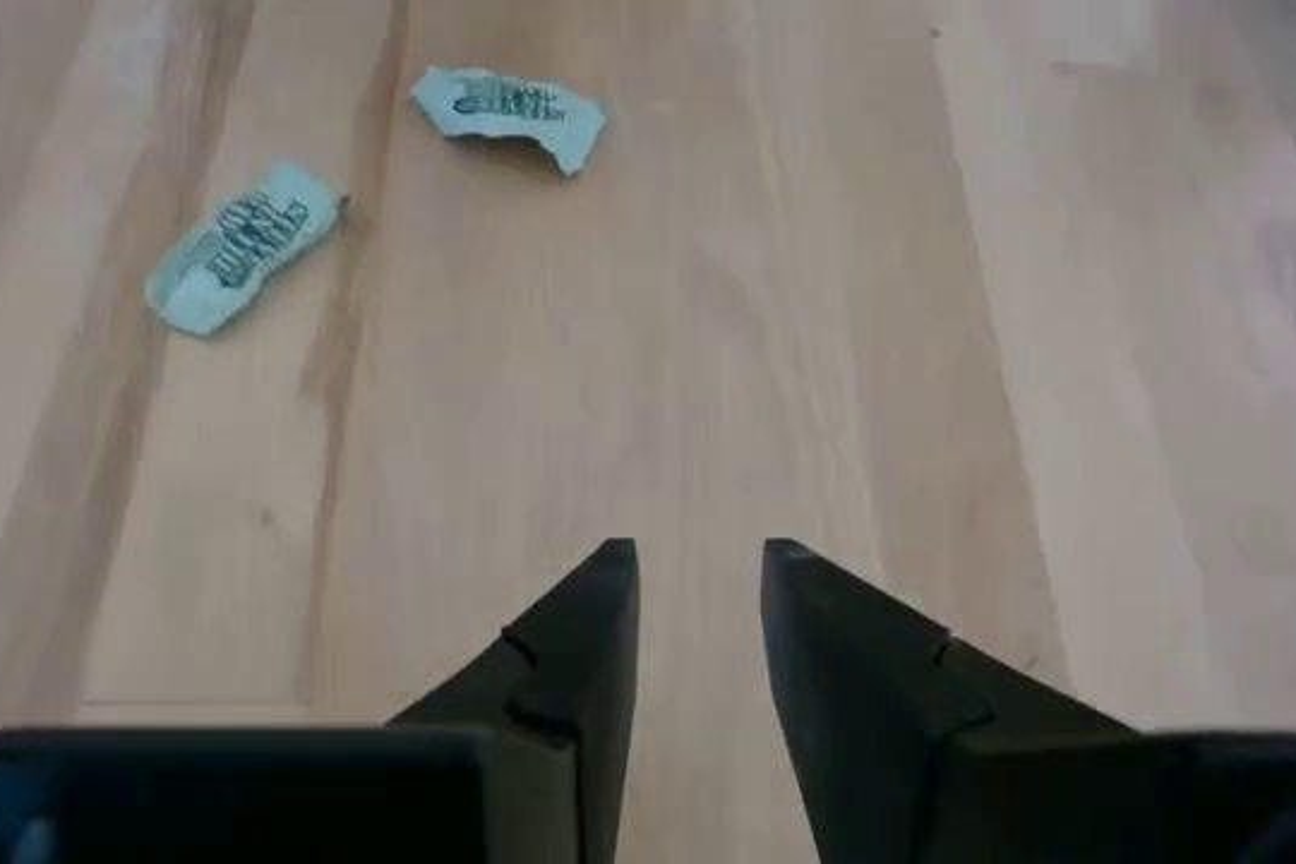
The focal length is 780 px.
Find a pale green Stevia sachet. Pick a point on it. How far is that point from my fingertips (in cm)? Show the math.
Where the fingertips would meet: at (696, 567), depth ~ 10.9 cm
Pale green Stevia sachet: at (202, 286), depth ~ 19.8 cm
Ahead = object depth - fingertip depth = 19.8 - 10.9 = 8.9 cm
Right of the fingertips ~ -11.8 cm
Down from the fingertips ~ -5.7 cm
Straight-line distance = sqrt(ahead**2 + right**2 + down**2) = sqrt(8.9**2 + (-11.8)**2 + (-5.7)**2) = 15.8 cm
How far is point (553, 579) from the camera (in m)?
0.183
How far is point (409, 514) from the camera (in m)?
0.185
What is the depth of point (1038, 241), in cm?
24.8
